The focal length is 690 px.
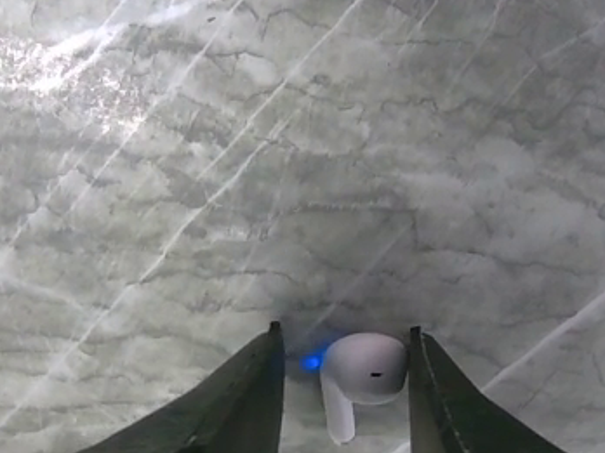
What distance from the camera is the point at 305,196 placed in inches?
5.37

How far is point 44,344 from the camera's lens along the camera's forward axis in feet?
0.506

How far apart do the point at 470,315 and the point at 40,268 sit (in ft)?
0.298

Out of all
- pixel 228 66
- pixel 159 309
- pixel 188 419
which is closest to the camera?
pixel 188 419

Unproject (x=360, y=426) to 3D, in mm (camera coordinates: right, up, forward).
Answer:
(14, -48, 160)

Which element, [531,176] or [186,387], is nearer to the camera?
[531,176]

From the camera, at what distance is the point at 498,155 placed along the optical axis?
0.130 meters

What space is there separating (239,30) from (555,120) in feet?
0.199

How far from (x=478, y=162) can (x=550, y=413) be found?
6.7 cm

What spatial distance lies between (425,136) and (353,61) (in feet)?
0.064

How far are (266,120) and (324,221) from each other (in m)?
0.023

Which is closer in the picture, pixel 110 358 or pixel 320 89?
pixel 320 89

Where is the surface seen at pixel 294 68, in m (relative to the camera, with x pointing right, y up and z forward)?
(-0.001, 0.028, 0.126)

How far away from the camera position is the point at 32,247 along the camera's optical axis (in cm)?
14.4

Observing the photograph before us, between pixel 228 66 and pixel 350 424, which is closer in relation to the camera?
pixel 228 66

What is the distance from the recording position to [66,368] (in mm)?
157

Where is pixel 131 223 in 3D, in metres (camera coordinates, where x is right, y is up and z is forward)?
(-0.034, 0.001, 0.141)

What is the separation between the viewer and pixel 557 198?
13.3 cm

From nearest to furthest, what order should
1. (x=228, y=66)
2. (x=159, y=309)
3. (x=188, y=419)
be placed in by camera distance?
(x=188, y=419) < (x=228, y=66) < (x=159, y=309)

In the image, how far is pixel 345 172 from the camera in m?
0.134

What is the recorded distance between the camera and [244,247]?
142 mm

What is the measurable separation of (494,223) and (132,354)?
84 mm

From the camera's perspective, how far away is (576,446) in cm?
16.0
